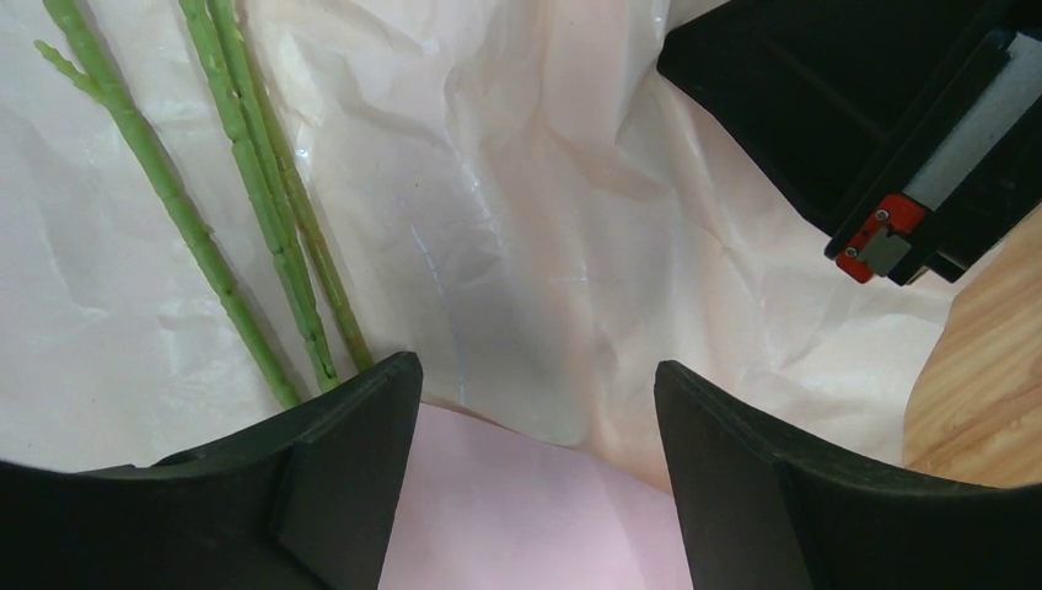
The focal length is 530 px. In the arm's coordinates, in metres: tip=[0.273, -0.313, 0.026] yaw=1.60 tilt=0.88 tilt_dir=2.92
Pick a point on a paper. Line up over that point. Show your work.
Paper: at (573, 245)
Going straight down, the gripper lands at: (515, 359)
Offset right in the image ≈ 0.017 m
Offset up in the image ≈ 0.036 m
Image right, in the arm's axes = (cos(yaw), sin(yaw)) = (cos(1.60), sin(1.60)) = (-0.029, 1.000)
Image up, in the arm's axes = (-sin(yaw), cos(yaw)) = (-1.000, -0.029)
Move = offset right × image right + offset up × image up = 0.017 × (-0.029, 1.000) + 0.036 × (-1.000, -0.029) = (-0.036, 0.016) m
Target = tip + move = (0.273, -0.313) + (-0.036, 0.016) = (0.237, -0.297) m
Length of the move = √((-0.036)² + 0.016²) = 0.039 m
Lined up before moving (within 0.02 m)? 0.039 ≥ 0.02, so no
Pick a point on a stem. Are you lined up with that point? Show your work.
Stem: at (96, 80)
Going straight down, the gripper lands at: (515, 359)
Offset right in the image ≈ -0.107 m
Offset up in the image ≈ 0.069 m
Image right, in the arm's axes = (cos(yaw), sin(yaw)) = (cos(1.60), sin(1.60)) = (-0.029, 1.000)
Image up, in the arm's axes = (-sin(yaw), cos(yaw)) = (-1.000, -0.029)
Move = offset right × image right + offset up × image up = -0.107 × (-0.029, 1.000) + 0.069 × (-1.000, -0.029) = (-0.066, -0.109) m
Target = tip + move = (0.273, -0.313) + (-0.066, -0.109) = (0.207, -0.422) m
Length of the move = √((-0.066)² + (-0.109)²) = 0.127 m
Lined up (within 0.02 m)? 0.127 ≥ 0.02, so no
